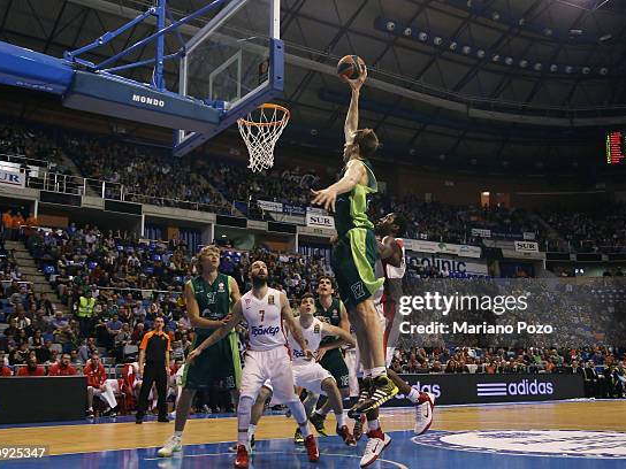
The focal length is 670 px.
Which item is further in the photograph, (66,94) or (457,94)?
(457,94)

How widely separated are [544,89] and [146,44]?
3154cm

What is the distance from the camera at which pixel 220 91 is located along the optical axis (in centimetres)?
1057

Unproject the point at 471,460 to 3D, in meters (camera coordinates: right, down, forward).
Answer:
(1.59, 2.27, 6.71)

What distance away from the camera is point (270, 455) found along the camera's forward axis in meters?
7.44

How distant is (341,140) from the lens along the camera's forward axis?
36.8 metres

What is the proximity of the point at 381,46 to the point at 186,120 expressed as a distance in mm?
24050

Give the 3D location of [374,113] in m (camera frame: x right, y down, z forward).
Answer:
(3.23, -6.37, 35.18)

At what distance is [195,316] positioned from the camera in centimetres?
749

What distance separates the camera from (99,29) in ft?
88.3

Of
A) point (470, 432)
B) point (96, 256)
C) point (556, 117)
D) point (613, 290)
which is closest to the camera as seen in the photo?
point (470, 432)

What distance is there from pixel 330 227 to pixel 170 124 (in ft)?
79.5

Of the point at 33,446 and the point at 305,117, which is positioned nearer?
the point at 33,446

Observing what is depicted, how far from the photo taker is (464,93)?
36.1 m

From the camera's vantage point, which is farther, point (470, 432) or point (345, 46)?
point (345, 46)

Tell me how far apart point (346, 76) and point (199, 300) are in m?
3.23

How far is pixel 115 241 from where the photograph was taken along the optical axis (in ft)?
81.5

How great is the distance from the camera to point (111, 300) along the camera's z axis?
20226 millimetres

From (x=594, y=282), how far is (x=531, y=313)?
4.46 m

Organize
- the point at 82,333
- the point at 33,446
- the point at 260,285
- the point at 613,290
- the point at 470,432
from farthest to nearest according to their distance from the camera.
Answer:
the point at 613,290 → the point at 82,333 → the point at 470,432 → the point at 33,446 → the point at 260,285

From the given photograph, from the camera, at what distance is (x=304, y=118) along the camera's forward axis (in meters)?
34.8

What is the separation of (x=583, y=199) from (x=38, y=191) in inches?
1319

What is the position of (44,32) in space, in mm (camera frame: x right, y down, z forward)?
(-10611, -7978, 26679)
